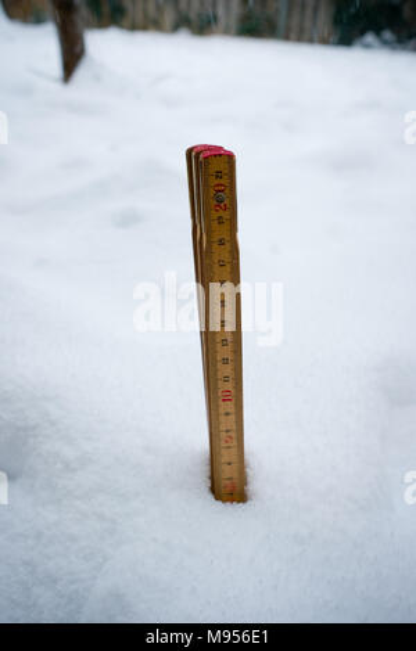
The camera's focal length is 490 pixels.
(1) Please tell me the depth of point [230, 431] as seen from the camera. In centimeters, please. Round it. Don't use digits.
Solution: Twenty-eight centimetres.
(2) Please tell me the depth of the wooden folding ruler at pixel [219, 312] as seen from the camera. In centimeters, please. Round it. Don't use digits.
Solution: Twenty-five centimetres.
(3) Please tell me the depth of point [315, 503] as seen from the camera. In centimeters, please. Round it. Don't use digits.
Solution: Thirty-one centimetres.
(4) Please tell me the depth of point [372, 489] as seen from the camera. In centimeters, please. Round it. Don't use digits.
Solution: Thirty-two centimetres.
